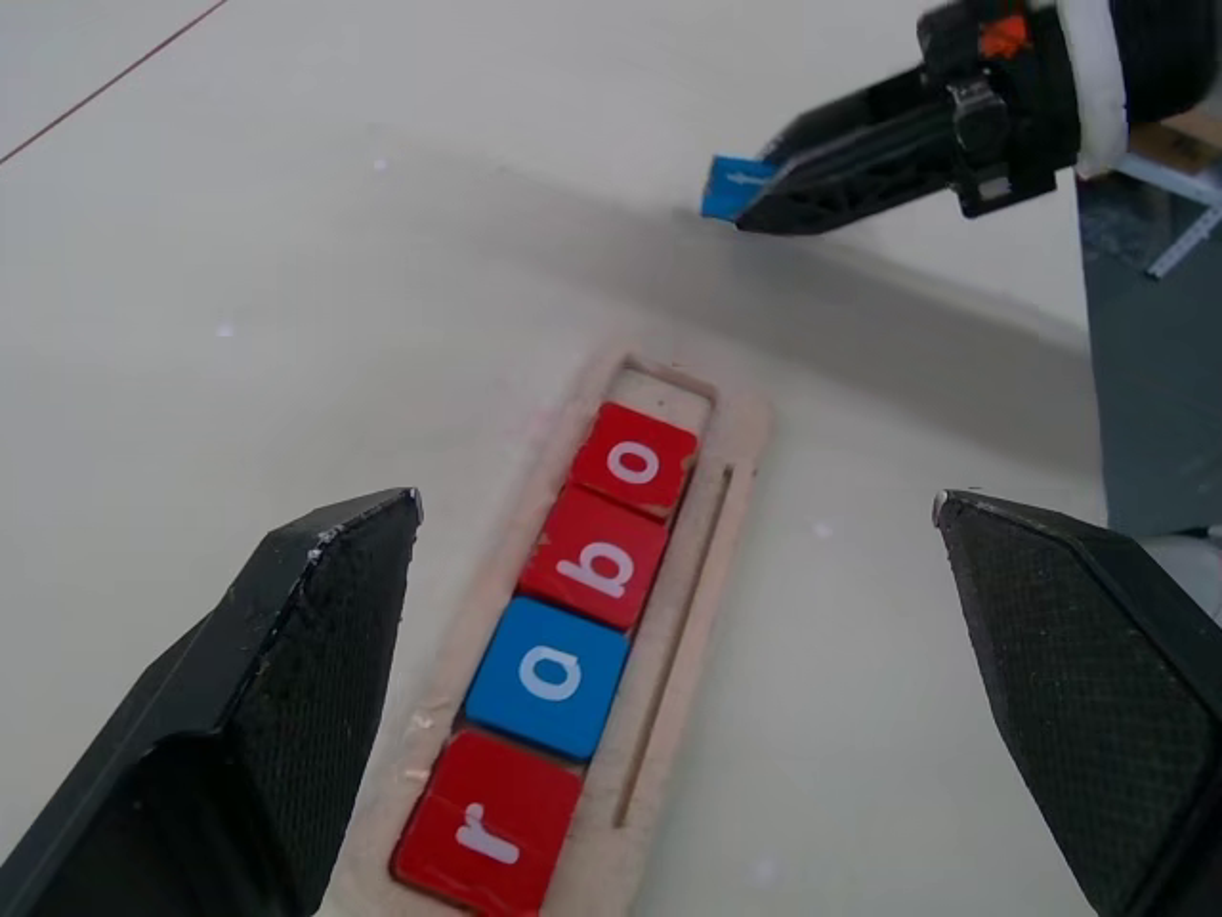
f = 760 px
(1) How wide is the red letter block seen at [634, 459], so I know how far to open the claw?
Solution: 30 mm.
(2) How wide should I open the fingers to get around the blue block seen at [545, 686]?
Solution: 32 mm.
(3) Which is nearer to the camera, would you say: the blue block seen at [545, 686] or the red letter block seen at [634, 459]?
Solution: The blue block.
